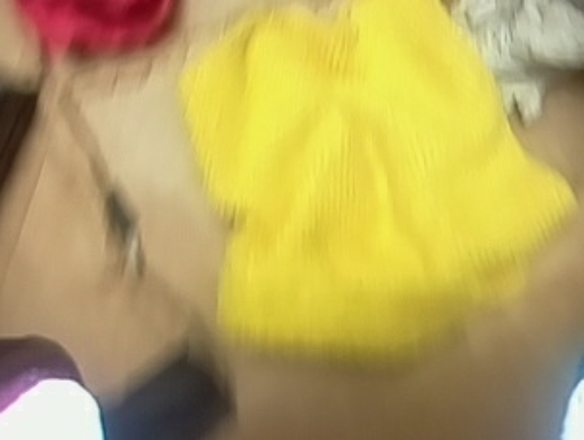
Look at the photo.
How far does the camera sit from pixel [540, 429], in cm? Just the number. 18.6
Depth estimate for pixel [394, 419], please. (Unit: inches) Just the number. 7.4
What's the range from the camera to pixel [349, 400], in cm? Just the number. 18.8
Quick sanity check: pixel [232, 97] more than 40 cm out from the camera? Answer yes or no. no
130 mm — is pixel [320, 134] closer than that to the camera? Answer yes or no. no
